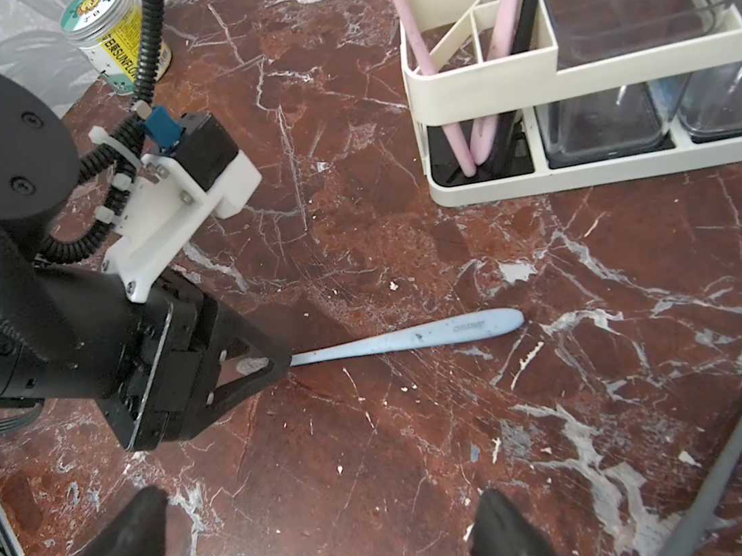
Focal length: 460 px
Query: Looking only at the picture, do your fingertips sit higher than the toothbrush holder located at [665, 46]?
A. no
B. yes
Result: A
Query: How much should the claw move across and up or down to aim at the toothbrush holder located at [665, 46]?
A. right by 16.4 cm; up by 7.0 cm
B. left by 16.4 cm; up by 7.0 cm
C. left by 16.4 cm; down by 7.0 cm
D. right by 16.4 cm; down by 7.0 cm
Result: A
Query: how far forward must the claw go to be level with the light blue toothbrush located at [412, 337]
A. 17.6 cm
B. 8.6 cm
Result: A
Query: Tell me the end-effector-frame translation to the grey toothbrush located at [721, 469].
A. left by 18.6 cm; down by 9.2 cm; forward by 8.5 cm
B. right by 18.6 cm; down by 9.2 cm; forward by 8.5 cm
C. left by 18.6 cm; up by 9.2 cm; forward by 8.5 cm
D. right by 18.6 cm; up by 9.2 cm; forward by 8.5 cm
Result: B
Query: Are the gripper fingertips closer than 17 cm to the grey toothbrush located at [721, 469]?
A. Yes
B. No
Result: B
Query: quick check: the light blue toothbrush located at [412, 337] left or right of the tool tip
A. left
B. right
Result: B
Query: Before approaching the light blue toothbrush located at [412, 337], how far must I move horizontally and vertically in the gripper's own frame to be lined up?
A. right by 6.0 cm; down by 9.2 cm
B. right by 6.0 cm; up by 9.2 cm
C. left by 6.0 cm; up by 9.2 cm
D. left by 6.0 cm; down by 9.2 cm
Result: A
